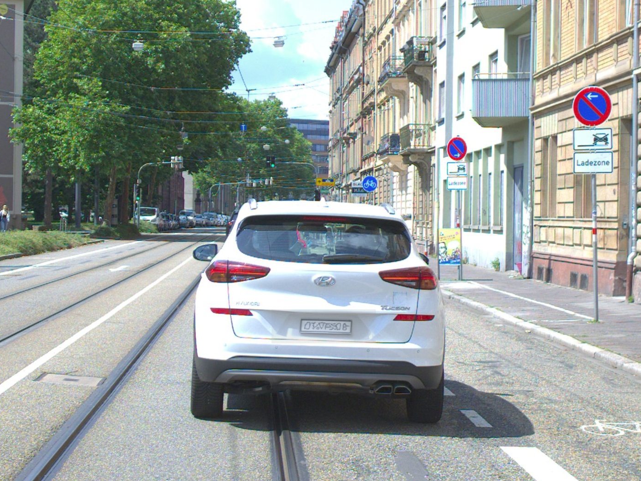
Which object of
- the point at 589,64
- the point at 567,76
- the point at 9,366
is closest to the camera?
the point at 9,366

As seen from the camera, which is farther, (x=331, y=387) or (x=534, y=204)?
(x=534, y=204)

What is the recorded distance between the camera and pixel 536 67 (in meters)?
43.1

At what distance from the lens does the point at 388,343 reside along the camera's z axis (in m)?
10.6

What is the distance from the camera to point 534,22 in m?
41.2

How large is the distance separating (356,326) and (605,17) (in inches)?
929

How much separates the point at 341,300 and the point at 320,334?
0.85ft

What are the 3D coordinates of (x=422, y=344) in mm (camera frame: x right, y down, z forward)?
(685, 695, 10647)

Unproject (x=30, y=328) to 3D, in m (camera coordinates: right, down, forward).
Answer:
(-3.72, 1.12, 20.12)

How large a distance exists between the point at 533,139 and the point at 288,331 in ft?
104

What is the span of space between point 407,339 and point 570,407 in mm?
3323

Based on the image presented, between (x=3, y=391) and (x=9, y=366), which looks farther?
(x=9, y=366)

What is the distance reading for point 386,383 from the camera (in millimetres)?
10575

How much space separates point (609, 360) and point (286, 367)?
847cm

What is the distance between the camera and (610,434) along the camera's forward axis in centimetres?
1185

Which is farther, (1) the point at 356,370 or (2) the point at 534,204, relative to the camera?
(2) the point at 534,204

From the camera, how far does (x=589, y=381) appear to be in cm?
1582

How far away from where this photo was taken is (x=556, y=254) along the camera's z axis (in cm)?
3749

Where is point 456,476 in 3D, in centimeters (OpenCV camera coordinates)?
(83, 143, 963)

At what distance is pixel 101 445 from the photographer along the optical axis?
10501mm

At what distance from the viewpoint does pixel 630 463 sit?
10.5 m

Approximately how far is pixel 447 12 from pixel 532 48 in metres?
17.8

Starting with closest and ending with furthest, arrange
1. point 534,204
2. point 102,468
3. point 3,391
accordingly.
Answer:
1. point 102,468
2. point 3,391
3. point 534,204
